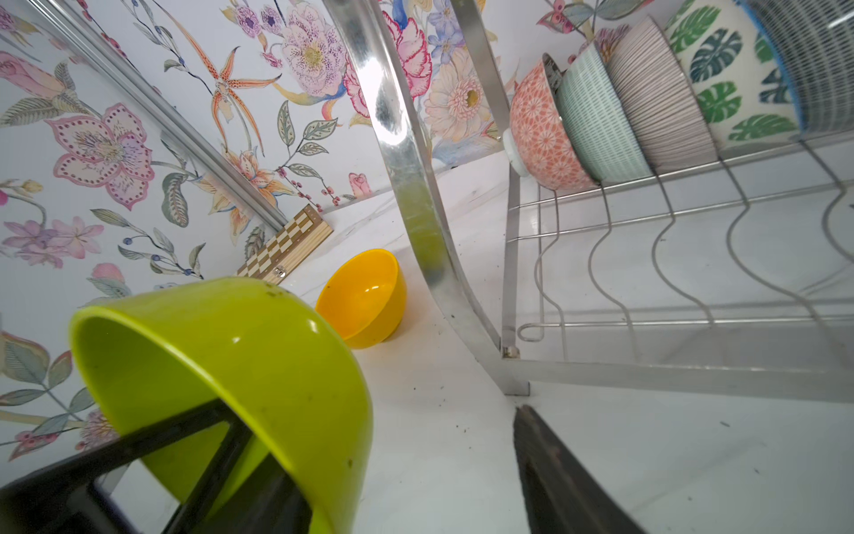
Query: If the image were cropped to keep only x >= width / 2, would the part of the dish rack at (677, 281) be cut out?
Result: No
Query: In an upside-down mirrored copy of this picture, flipped only top to bottom, which half holds the part of the dish rack at (677, 281): right or left?
Result: Right
